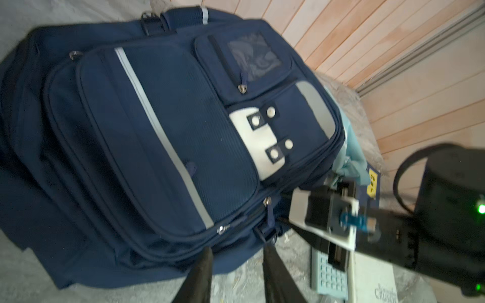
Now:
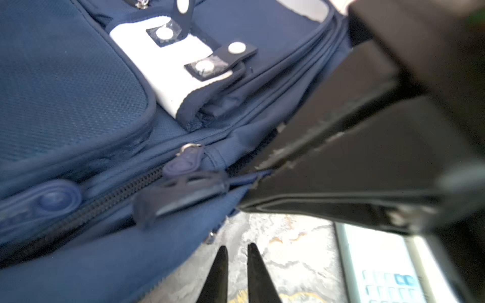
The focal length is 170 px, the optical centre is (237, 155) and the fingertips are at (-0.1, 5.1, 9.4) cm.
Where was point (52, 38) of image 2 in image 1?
[203, 113]
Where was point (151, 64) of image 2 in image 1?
[250, 143]
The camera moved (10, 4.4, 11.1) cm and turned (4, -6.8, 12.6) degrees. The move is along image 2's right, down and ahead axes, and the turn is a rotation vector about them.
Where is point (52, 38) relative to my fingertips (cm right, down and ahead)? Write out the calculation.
Same point in image 1: (203, 113)
Lens distortion: small
Without the rotation = (203, 113) rotated by (-4, 6.8, -12.6) degrees = (217, 132)
Shift in x = 217 - 52 = 165 px
Pixels from centre = 217 - 237 = -20 px
Depth = (focal length · move right - pixels from centre · move ahead) / shift = (170 · 10 - (-20) · 11.1) / 165 = (1700 - (-222)) / 165 = 1922 / 165 = 11.6 cm
Right of the camera ≈ -12.6 cm
Down from the camera ≈ -7.5 cm
From the fingertips = (right, down, depth) - fingertips = (-12.6, -7.5, 11.6) - (-0.1, 5.1, 9.4) = (-12.5, -12.6, 2.2) cm
Between the fingers? no
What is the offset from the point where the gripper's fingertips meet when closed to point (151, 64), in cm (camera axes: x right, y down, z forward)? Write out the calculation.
Same point in image 1: (250, 143)
Lens distortion: small
Without the rotation = (250, 143) rotated by (-4, 6.8, -12.6) degrees = (269, 150)
Shift in x = 269 - 151 = 118 px
Pixels from centre = 269 - 237 = 32 px
Depth = (focal length · move right - pixels from centre · move ahead) / shift = (170 · 10 - 32 · 11.1) / 118 = (1700 - 355.2) / 118 = 1344.8 / 118 = 11.4 cm
Right of the camera ≈ -5.8 cm
Down from the camera ≈ -5.8 cm
From the fingertips = (right, down, depth) - fingertips = (-5.8, -5.8, 11.4) - (-0.1, 5.1, 9.4) = (-5.7, -10.9, 2.0) cm
Between the fingers? no
